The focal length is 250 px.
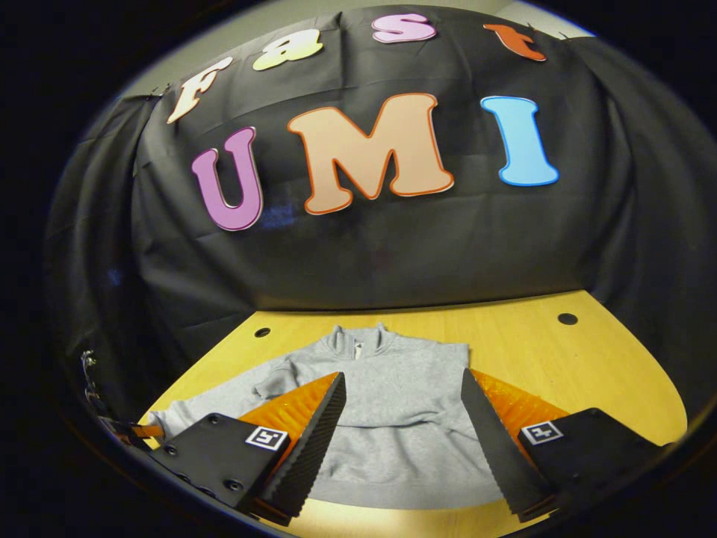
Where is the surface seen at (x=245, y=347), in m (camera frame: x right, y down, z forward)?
(-0.347, 0.257, 0.626)

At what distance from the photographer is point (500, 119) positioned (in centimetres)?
43.0

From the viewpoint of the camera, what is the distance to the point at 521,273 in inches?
20.53

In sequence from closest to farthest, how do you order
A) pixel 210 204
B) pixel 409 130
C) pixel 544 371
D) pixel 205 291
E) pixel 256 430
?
pixel 256 430
pixel 544 371
pixel 409 130
pixel 210 204
pixel 205 291

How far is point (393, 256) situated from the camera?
1.996 ft

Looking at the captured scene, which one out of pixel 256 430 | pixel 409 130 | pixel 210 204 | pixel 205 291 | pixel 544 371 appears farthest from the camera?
pixel 205 291

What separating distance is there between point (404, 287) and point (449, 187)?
0.314 meters

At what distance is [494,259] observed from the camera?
0.534m

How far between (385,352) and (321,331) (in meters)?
0.231

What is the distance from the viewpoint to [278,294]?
73.2cm

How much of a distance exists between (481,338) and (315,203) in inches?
21.23

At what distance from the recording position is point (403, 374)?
36.5 centimetres

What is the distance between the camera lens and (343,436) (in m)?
0.278

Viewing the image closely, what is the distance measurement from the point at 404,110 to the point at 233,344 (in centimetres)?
89.1

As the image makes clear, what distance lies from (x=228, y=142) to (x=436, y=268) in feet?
2.462

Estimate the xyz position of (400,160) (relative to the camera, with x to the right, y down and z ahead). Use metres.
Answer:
(0.092, -0.301, 0.524)

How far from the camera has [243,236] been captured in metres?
0.662

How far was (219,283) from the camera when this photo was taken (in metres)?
0.738

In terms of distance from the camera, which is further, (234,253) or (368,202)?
(234,253)

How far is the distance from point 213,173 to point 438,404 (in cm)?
84.3

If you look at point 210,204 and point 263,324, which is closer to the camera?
point 210,204

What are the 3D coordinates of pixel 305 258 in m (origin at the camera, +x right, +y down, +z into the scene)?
(-0.150, -0.032, 0.669)
